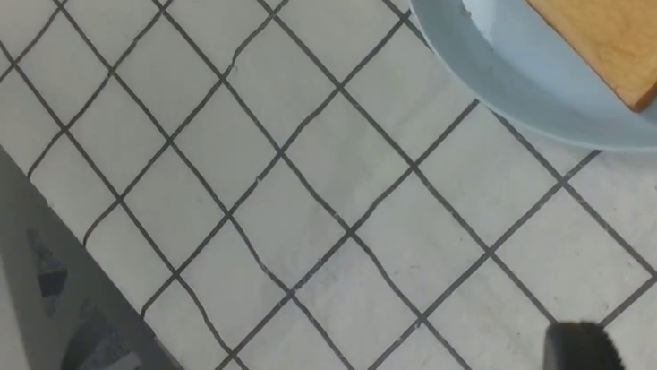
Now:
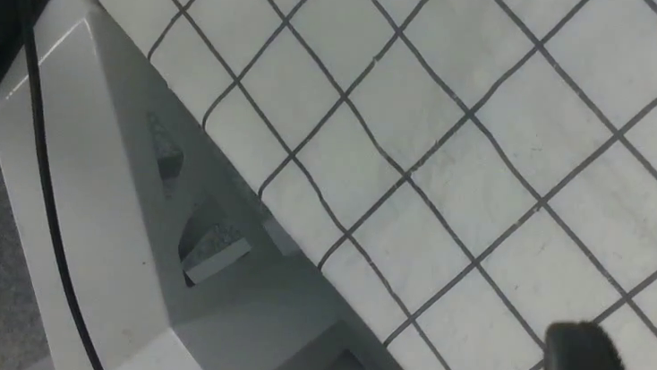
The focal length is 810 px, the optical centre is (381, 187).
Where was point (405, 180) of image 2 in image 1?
[290, 298]
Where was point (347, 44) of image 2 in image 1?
[231, 163]
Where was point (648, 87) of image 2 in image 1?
[514, 207]
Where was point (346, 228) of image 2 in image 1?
[231, 348]
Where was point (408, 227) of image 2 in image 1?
[293, 345]
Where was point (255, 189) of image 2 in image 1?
[138, 309]
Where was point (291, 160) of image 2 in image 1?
[175, 279]
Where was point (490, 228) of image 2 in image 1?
[373, 344]
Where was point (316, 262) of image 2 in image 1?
out of view
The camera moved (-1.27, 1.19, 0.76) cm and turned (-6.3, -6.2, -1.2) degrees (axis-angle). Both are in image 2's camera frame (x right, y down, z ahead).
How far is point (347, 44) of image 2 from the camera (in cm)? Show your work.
Same point in image 1: (231, 163)
Lens distortion: small
Corrected for the turn = (231, 163) rotated by (6.3, 6.2, 1.2) degrees = (321, 72)
Disparity in y = 72 − 44 = 28 px
Pixels from centre = 72 − 187 = -115 px
Depth = (focal length × move down − pixels from centre × move ahead) / disparity = (810 × 1.19 − (-115) × 0.76) / 28 = (963.9 − (-87.4)) / 28 = 1051.3 / 28 = 37.5 cm
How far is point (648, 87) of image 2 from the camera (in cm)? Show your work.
Same point in image 1: (514, 207)
Lens distortion: small
Corrected for the turn = (514, 207) rotated by (6.3, 6.2, 1.2) degrees = (607, 121)
Disparity in x = 607 − 648 = -41 px
Pixels from centre = 607 − 381 = 226 px
Depth = (focal length × move right − pixels from centre × move ahead) / disparity = (810 × (-1.27) − 226 × 0.76) / (-41) = (-1028.7 − 171.76) / (-41) = -1200.46 / (-41) = 29.3 cm
